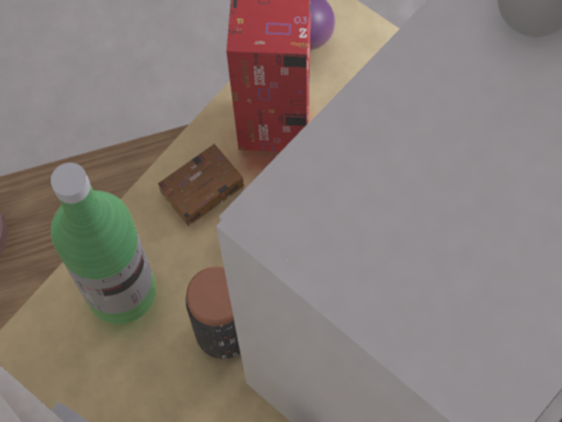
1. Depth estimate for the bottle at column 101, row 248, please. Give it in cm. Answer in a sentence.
The bottle at column 101, row 248 has a depth from the camera of 106.7cm.
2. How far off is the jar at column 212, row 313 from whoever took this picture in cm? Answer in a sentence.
The image puts the jar at column 212, row 313 at a depth of 111.6cm.
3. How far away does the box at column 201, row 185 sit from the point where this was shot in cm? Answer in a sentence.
Relative to the camera, the box at column 201, row 185 sits at a depth of 128.2cm.
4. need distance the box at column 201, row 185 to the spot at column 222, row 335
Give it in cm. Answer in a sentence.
A straight line from the box at column 201, row 185 to the spot at column 222, row 335 would be 20.2cm long.
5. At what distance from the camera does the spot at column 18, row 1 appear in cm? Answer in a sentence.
The distance between the lens and the spot at column 18, row 1 is 234.6cm.
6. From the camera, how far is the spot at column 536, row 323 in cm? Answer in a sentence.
The distance from the camera to the spot at column 536, row 323 comes out to 77.5cm.
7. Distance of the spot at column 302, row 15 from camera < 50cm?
no
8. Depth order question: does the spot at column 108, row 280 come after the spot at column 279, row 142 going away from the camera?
no
